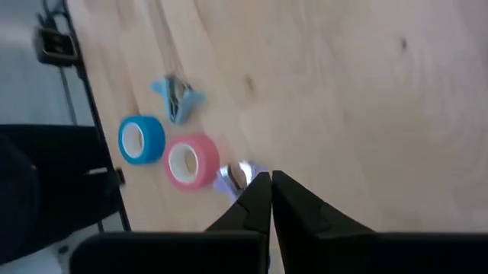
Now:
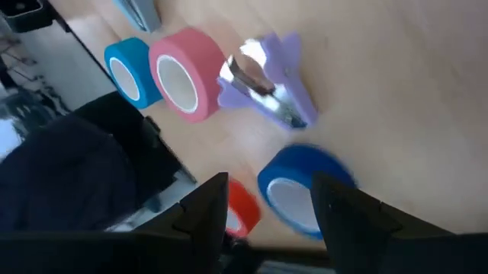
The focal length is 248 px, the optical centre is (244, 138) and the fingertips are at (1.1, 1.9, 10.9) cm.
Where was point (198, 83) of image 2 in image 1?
[202, 169]
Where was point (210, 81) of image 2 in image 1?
[209, 170]
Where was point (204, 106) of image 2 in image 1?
[198, 183]
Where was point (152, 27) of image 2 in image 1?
[179, 123]
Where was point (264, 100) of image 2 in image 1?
[239, 193]
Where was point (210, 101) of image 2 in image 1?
[203, 181]
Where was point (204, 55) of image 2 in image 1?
[211, 155]
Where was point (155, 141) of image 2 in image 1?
[109, 189]
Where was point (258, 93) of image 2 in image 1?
[236, 188]
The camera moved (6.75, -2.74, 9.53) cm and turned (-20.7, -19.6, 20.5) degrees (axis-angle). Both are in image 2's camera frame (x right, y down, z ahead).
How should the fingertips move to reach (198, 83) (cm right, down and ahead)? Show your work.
Match in image 1: (202, 169)
Lens distortion: small
Corrected for the turn = (202, 169) rotated by (20.7, 19.6, -20.5) degrees = (284, 77)
Disparity in x = 284 - 198 = 86 px
Pixels from centre = 284 - 244 = 40 px
Depth = (focal length × move right - pixels from centre × move ahead) / disparity = (248 × 6.75 - 40 × 9.53) / 86 = (1674 - 381.2) / 86 = 1292.8 / 86 = 15.0 cm
Right of the camera = (x - centre x) × depth / focal length = (198 - 244) × 15.0 / 248 = -2.8 cm
Down from the camera = (y - centre y) × depth / focal length = (83 - 138) × 15.0 / 248 = -3.3 cm
Offset = (right, down, depth) - fingertips = (-2.8, -3.3, 15.0) - (1.1, 1.9, 10.9) = (-3.9, -5.2, 4.1) cm
Would closing now pinch that exact spot? no
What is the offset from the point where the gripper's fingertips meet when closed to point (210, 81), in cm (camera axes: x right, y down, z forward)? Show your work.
Match in image 1: (209, 170)
Lens distortion: small
Corrected for the turn = (209, 170) rotated by (20.7, 19.6, -20.5) degrees = (291, 75)
Disparity in x = 291 - 210 = 81 px
Pixels from centre = 291 - 244 = 47 px
Depth = (focal length × move right - pixels from centre × move ahead) / disparity = (248 × 6.75 - 47 × 9.53) / 81 = (1674 - 447.91) / 81 = 1226.09 / 81 = 15.1 cm
Right of the camera = (x - centre x) × depth / focal length = (210 - 244) × 15.1 / 248 = -2.1 cm
Down from the camera = (y - centre y) × depth / focal length = (81 - 138) × 15.1 / 248 = -3.5 cm
Offset = (right, down, depth) - fingertips = (-2.1, -3.5, 15.1) - (1.1, 1.9, 10.9) = (-3.2, -5.4, 4.2) cm
Would closing now pinch that exact spot? no
